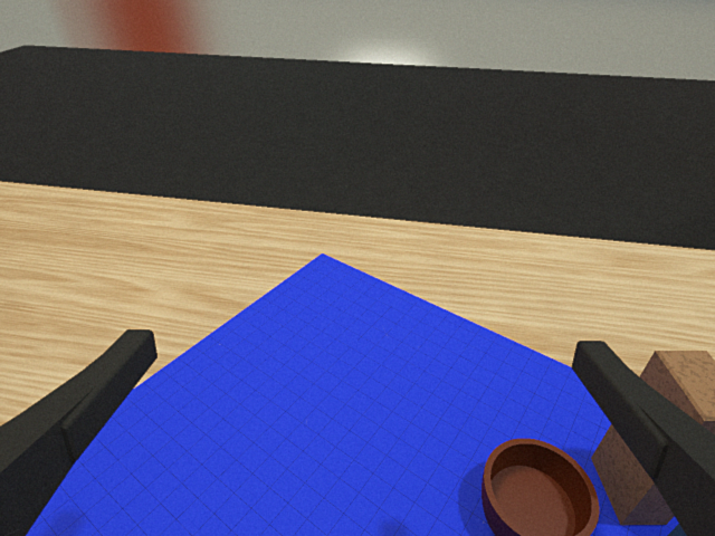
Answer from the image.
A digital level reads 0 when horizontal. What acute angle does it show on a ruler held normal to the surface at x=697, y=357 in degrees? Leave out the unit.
90
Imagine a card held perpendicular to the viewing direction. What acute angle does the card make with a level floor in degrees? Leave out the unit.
53
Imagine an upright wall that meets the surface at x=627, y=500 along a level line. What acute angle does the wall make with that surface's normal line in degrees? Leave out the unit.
90
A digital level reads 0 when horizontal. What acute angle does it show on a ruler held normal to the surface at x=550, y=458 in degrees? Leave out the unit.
4
